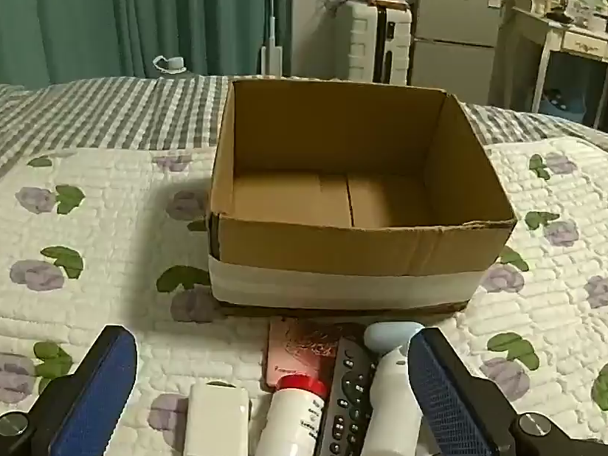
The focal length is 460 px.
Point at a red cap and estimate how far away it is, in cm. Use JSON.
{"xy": [302, 383], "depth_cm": 28.0}
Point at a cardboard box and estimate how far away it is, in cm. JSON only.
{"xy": [354, 242], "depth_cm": 28.6}
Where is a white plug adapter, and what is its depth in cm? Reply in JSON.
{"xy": [218, 430], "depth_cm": 25.8}
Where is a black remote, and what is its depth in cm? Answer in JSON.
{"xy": [341, 445], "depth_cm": 25.3}
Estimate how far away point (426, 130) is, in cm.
44.4
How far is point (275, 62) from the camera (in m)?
2.284
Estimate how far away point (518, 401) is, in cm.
28.5
